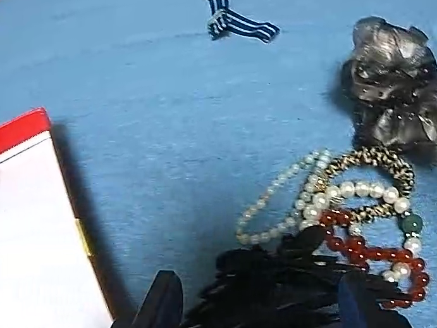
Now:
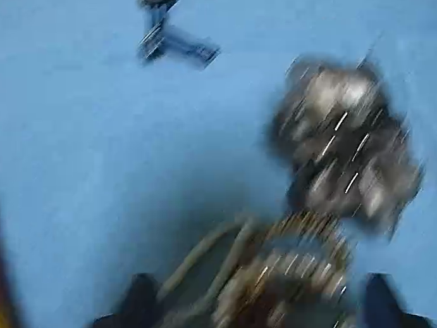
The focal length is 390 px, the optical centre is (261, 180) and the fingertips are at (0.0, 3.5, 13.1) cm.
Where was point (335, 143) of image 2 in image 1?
[394, 90]
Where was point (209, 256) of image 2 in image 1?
[288, 186]
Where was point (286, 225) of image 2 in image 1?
[356, 158]
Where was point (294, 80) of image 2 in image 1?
[357, 38]
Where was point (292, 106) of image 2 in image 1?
[356, 59]
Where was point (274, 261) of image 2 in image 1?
[347, 187]
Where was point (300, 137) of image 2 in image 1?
[363, 84]
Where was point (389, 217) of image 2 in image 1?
out of view
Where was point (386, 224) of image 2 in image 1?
out of view
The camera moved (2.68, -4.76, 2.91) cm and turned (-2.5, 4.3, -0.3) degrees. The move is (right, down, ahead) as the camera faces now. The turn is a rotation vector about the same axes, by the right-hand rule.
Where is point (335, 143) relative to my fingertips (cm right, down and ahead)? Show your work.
Same point in image 1: (394, 90)
Lens distortion: too large to triangulate
Estimated depth ≈ 20.3 cm
Right of the camera = (x − centre x) × depth ÷ focal length = (335 − 261) × 20.3 ÷ 390 = 3.9 cm
Down from the camera = (y − centre y) × depth ÷ focal length = (143 − 180) × 20.3 ÷ 390 = -1.9 cm
From the fingertips = (right, down, depth) − fingertips = (3.9, -1.9, 20.3) − (0.0, 3.5, 13.1) = (3.9, -5.4, 7.2) cm
Between the fingers? no
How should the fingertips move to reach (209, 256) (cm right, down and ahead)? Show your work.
Same point in image 1: (288, 186)
Lens distortion: small
With the camera's turn undone = (288, 186) rotated by (2.5, -4.3, 0.3) degrees = (259, 169)
Shift in y = 169 − 256 = -87 px
Pixels from centre = 169 − 180 = -11 px
Depth = (focal length × move down − pixels from centre × move ahead) ÷ shift = (390 × (-4.76) − (-11) × 2.91) ÷ (-87) = (-1856.4 − (-32.01)) ÷ (-87) = -1824.39 ÷ (-87) = 21.0 cm
Right of the camera = (x − centre x) × depth ÷ focal length = (209 − 261) × 21.0 ÷ 390 = -2.8 cm
Down from the camera = (y − centre y) × depth ÷ focal length = (256 − 180) × 21.0 ÷ 390 = 4.1 cm
From the fingertips = (right, down, depth) − fingertips = (-2.8, 4.1, 21.0) − (0.0, 3.5, 13.1) = (-2.8, 0.6, 7.9) cm
Between the fingers? no
